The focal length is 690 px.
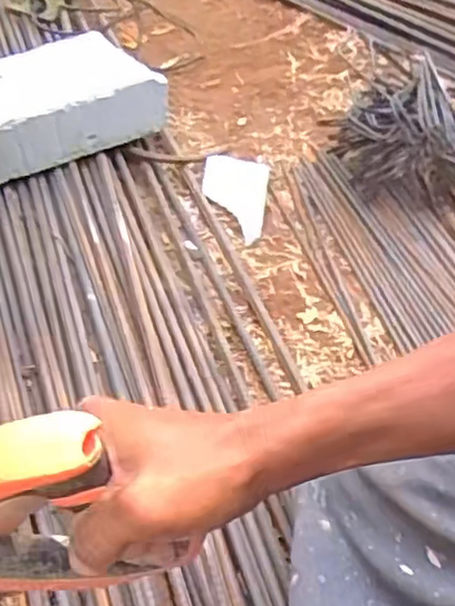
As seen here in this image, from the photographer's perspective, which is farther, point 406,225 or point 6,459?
point 406,225

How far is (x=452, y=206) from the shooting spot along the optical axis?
1.074 metres

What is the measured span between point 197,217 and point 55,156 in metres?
0.234

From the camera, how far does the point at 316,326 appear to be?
924mm

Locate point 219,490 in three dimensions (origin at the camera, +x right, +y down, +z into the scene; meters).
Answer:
(-0.004, 0.079, 0.281)

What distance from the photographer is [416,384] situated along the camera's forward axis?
31.0cm

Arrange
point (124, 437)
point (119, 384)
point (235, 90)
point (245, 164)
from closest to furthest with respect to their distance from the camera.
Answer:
point (124, 437) < point (119, 384) < point (245, 164) < point (235, 90)

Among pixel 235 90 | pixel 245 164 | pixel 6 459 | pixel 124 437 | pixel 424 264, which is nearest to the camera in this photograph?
pixel 6 459

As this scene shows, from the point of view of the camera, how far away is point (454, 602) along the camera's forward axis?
1.493 feet

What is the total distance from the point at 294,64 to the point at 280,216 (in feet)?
1.426

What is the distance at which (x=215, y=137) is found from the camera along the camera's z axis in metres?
1.232

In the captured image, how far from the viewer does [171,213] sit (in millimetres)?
1075

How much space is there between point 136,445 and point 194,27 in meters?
1.355

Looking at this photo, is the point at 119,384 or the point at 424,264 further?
the point at 424,264

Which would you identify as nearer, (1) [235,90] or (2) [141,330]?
(2) [141,330]

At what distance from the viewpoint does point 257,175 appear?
114.6 cm

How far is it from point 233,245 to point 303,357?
0.739 ft

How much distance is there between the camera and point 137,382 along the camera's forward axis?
837 mm

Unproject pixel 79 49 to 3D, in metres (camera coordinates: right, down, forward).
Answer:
(-0.229, -0.381, 1.106)

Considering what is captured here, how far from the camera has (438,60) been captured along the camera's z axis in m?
1.317

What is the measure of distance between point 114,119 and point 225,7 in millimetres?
579

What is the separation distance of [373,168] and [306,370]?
34.1 cm

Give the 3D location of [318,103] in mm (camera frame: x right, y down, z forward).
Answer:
(155, -343, 1292)
